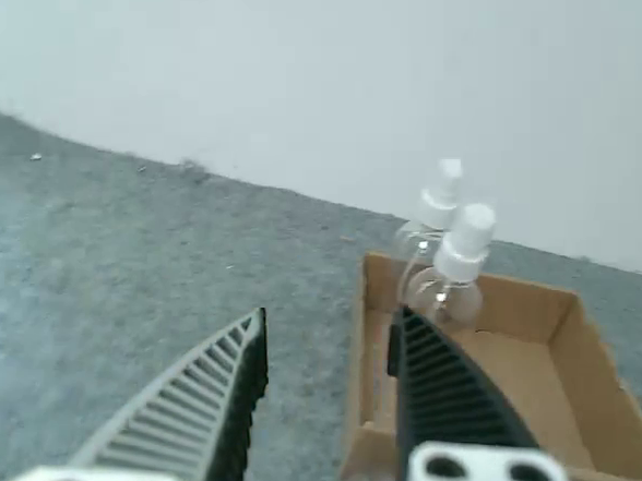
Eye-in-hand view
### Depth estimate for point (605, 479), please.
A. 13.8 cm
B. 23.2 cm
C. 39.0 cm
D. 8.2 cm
B.

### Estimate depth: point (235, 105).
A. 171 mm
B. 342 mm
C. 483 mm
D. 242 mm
C.

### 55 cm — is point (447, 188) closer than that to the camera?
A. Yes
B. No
A.

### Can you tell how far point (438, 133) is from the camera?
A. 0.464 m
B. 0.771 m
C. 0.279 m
A.

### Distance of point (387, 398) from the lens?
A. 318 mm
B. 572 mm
A.

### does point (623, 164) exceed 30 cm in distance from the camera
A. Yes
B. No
A.

